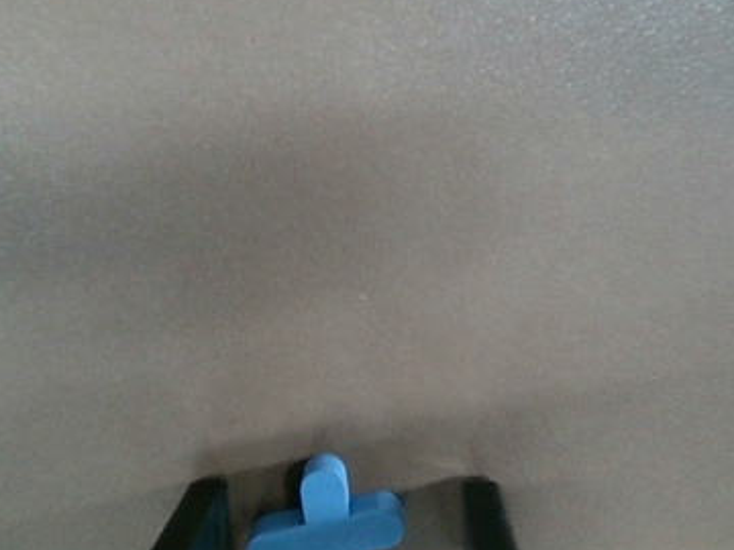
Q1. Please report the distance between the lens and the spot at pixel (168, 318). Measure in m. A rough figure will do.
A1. Approximately 0.15 metres

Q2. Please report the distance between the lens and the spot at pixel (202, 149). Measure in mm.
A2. Approximately 143 millimetres

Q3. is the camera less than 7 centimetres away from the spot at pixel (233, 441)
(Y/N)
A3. N

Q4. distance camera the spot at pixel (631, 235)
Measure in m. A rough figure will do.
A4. Approximately 0.15 metres

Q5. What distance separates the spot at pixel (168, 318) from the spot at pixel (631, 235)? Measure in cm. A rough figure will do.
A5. Approximately 9 centimetres

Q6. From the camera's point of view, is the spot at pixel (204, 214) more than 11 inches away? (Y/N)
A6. N

